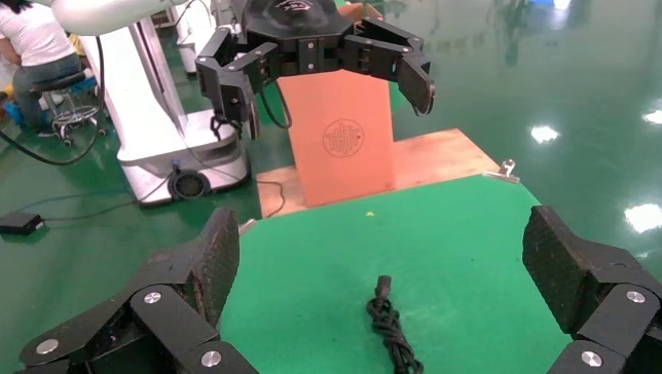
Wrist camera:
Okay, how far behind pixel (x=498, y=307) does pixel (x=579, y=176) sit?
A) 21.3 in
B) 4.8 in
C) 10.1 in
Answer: C
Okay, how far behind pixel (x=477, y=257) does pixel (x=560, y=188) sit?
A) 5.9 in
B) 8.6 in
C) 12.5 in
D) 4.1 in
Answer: A
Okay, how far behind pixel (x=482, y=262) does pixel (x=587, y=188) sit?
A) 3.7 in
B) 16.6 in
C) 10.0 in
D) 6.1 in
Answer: D
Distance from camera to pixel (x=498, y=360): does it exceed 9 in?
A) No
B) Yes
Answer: B
